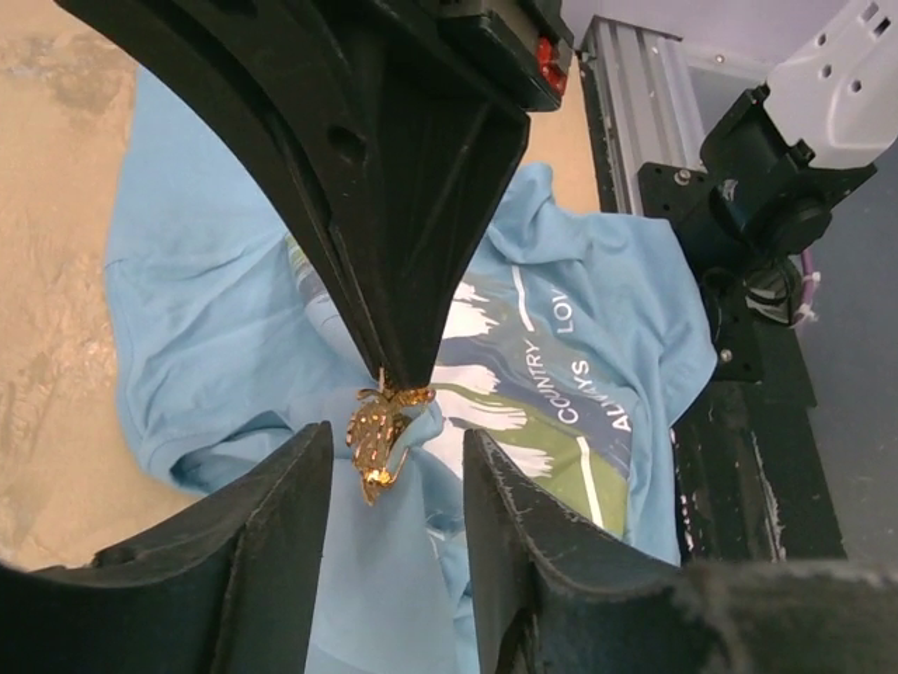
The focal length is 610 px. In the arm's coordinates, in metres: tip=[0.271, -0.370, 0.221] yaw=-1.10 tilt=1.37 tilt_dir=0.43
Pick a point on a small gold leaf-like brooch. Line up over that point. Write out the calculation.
Small gold leaf-like brooch: pixel (380, 421)
Spot straight below the gripper: (345, 574)
Gap right in the image ≈ -0.004 m
Gap up in the image ≈ 0.009 m
Image right, in the arm's axes = (cos(yaw), sin(yaw)) = (cos(-1.10), sin(-1.10)) = (0.454, -0.891)
Image up, in the arm's axes = (-sin(yaw), cos(yaw)) = (0.891, 0.454)
Move = gap right * image right + gap up * image up = -0.004 * (0.454, -0.891) + 0.009 * (0.891, 0.454) = (0.006, 0.008) m
New position = tip + move = (0.271, -0.370) + (0.006, 0.008) = (0.277, -0.362) m
Distance to move = sqrt(0.006^2 + 0.008^2) = 0.010 m
Lined up to begin with (within 0.02 m)? 0.010 < 0.02, so yes
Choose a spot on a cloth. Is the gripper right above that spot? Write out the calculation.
Cloth: pixel (235, 375)
Spot straight below the gripper: (345, 574)
Gap right in the image ≈ -0.073 m
Gap up in the image ≈ 0.108 m
Image right, in the arm's axes = (cos(yaw), sin(yaw)) = (cos(-1.10), sin(-1.10)) = (0.454, -0.891)
Image up, in the arm's axes = (-sin(yaw), cos(yaw)) = (0.891, 0.454)
Move = gap right * image right + gap up * image up = -0.073 * (0.454, -0.891) + 0.108 * (0.891, 0.454) = (0.063, 0.114) m
New position = tip + move = (0.271, -0.370) + (0.063, 0.114) = (0.334, -0.256) m
Distance to move = sqrt(0.063^2 + 0.114^2) = 0.130 m
Lined up (within 0.02 m)? 0.130 >= 0.02, so no
